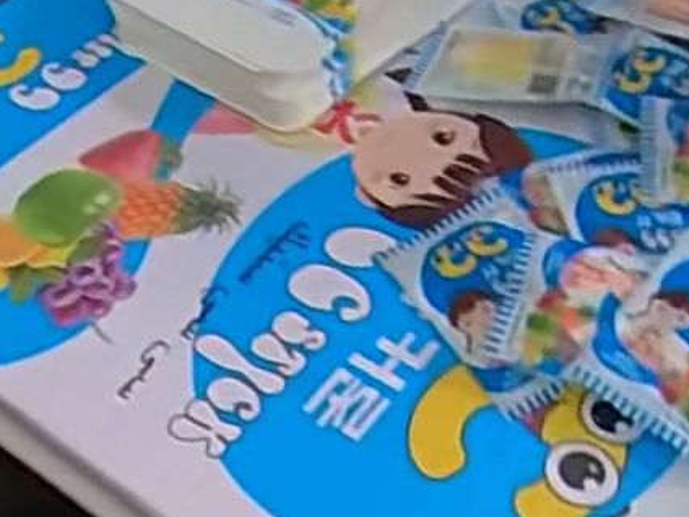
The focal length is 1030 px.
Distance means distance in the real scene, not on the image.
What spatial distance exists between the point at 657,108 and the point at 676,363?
6.21 inches

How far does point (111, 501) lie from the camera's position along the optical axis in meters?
0.394

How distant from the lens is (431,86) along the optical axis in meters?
0.538

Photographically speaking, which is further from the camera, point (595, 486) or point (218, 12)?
point (218, 12)

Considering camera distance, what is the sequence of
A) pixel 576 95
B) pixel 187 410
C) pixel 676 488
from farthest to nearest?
pixel 576 95 > pixel 187 410 > pixel 676 488

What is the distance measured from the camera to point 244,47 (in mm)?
516

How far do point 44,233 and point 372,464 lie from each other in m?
0.195

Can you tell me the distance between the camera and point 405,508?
37.5 cm

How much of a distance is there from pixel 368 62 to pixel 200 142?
0.099 meters

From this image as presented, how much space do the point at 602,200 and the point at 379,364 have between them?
5.07 inches

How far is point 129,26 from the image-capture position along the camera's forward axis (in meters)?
0.568

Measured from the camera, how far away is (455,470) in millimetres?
388

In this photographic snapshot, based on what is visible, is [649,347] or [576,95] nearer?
[649,347]

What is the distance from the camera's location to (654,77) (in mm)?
515

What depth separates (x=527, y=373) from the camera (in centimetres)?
40.6

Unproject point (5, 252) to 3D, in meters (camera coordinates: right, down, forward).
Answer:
(-0.155, -0.003, 0.472)

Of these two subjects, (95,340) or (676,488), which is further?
(95,340)

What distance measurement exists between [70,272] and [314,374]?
0.125 metres

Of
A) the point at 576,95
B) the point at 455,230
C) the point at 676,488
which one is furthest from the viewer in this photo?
the point at 576,95

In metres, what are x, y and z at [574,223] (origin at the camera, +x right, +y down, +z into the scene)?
(0.101, -0.015, 0.449)

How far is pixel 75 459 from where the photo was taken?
1.315ft

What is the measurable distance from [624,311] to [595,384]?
0.034 metres

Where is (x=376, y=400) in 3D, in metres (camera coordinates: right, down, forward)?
(0.013, 0.057, 0.412)
